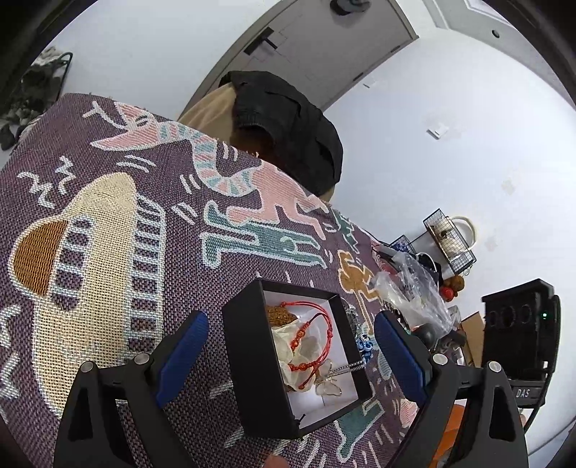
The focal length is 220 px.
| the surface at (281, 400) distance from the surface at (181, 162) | 0.288 m |
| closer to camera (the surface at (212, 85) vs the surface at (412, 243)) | the surface at (412, 243) |
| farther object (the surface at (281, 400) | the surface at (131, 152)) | the surface at (131, 152) |
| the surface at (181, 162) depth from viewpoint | 0.254 m |
